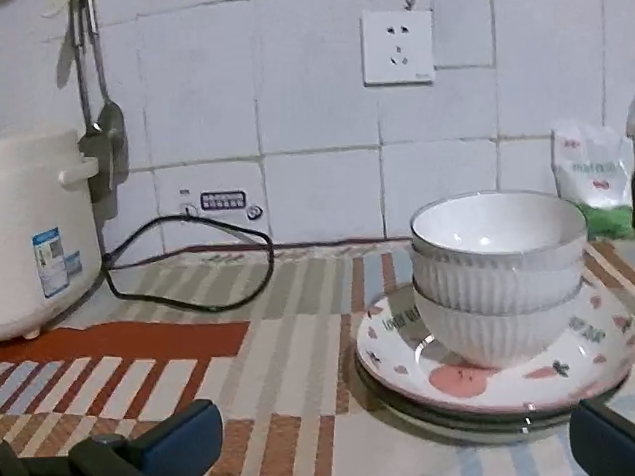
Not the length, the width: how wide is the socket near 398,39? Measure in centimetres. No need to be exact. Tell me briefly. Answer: The socket near 398,39 measures 9 cm across.
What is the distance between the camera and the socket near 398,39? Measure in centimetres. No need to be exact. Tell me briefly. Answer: In camera coordinates, the socket near 398,39 has a depth of 63 cm.
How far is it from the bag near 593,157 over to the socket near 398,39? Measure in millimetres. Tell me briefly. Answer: The distance separating the bag near 593,157 and the socket near 398,39 is roughly 296 mm.
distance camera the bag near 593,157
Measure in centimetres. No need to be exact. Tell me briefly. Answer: The z-distance from the camera to the bag near 593,157 is 68 cm.
